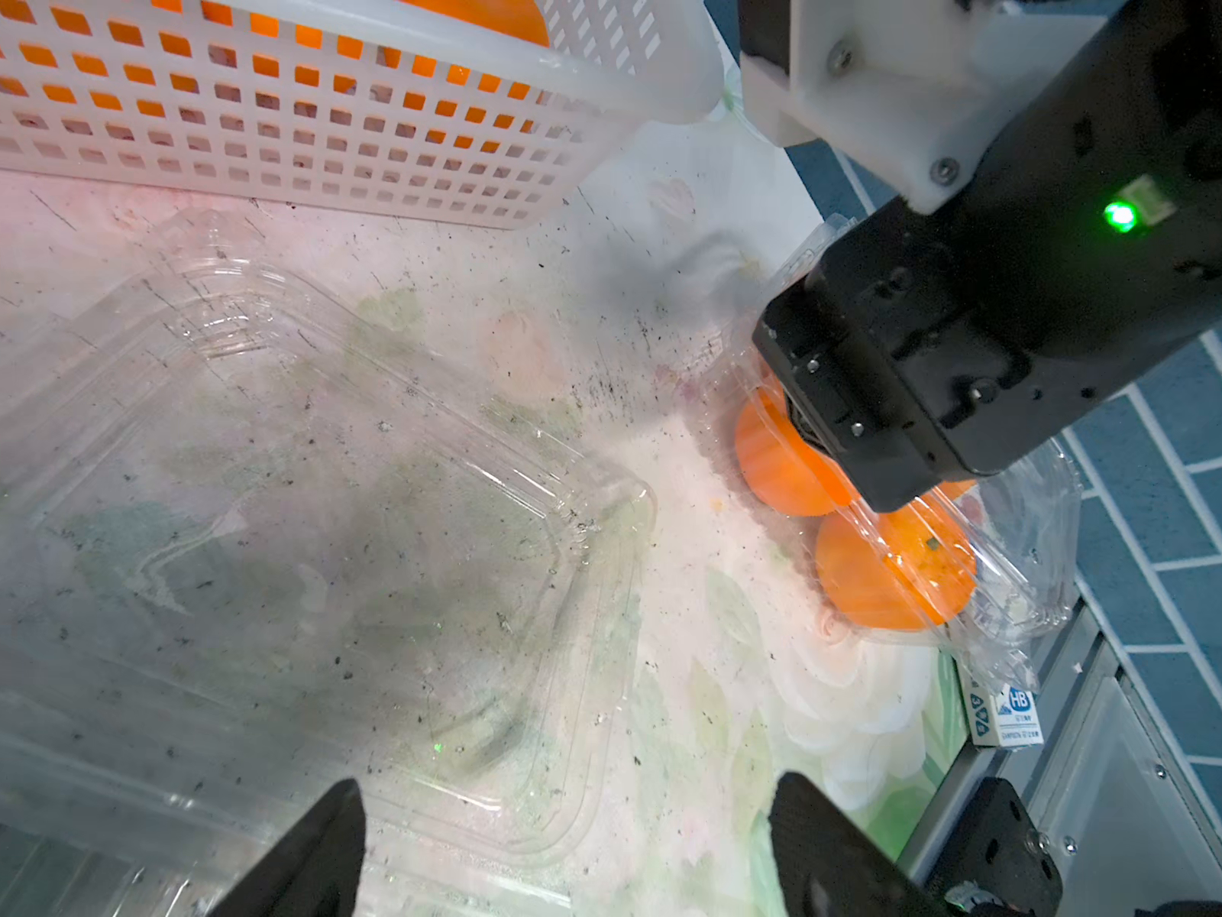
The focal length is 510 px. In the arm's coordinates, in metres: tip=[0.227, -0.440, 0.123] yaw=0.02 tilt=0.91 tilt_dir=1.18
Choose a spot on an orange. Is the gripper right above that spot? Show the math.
Orange: pixel (792, 475)
Going straight down, the gripper lands at: (433, 736)
Error right in the image ≈ 0.156 m
Error up in the image ≈ 0.105 m
Image right, in the arm's axes = (cos(yaw), sin(yaw)) = (cos(0.02), sin(0.02)) = (1.000, 0.020)
Image up, in the arm's axes = (-sin(yaw), cos(yaw)) = (-0.020, 1.000)
Move = error right · image right + error up · image up = 0.156 · (1.000, 0.020) + 0.105 · (-0.020, 1.000) = (0.154, 0.108) m
New position = tip + move = (0.227, -0.440) + (0.154, 0.108) = (0.381, -0.332) m
Length of the move = √(0.154² + 0.108²) = 0.188 m
Lined up (within 0.02 m)? 0.188 ≥ 0.02, so no
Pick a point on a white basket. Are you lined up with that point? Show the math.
White basket: pixel (374, 106)
Going straight down, the gripper lands at: (433, 736)
Error right in the image ≈ -0.051 m
Error up in the image ≈ 0.187 m
Image right, in the arm's axes = (cos(yaw), sin(yaw)) = (cos(0.02), sin(0.02)) = (1.000, 0.020)
Image up, in the arm's axes = (-sin(yaw), cos(yaw)) = (-0.020, 1.000)
Move = error right · image right + error up · image up = -0.051 · (1.000, 0.020) + 0.187 · (-0.020, 1.000) = (-0.055, 0.186) m
New position = tip + move = (0.227, -0.440) + (-0.055, 0.186) = (0.172, -0.254) m
Length of the move = √((-0.055)² + 0.186²) = 0.194 m
Lined up (within 0.02 m)? 0.194 ≥ 0.02, so no
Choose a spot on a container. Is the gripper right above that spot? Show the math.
Container: pixel (237, 568)
Going straight down, the gripper lands at: (433, 736)
Error right in the image ≈ -0.070 m
Error up in the image ≈ 0.050 m
Image right, in the arm's axes = (cos(yaw), sin(yaw)) = (cos(0.02), sin(0.02)) = (1.000, 0.020)
Image up, in the arm's axes = (-sin(yaw), cos(yaw)) = (-0.020, 1.000)
Move = error right · image right + error up · image up = -0.070 · (1.000, 0.020) + 0.050 · (-0.020, 1.000) = (-0.071, 0.049) m
New position = tip + move = (0.227, -0.440) + (-0.071, 0.049) = (0.156, -0.391) m
Length of the move = √((-0.071)² + 0.049²) = 0.086 m
Lined up (within 0.02 m)? 0.086 ≥ 0.02, so no
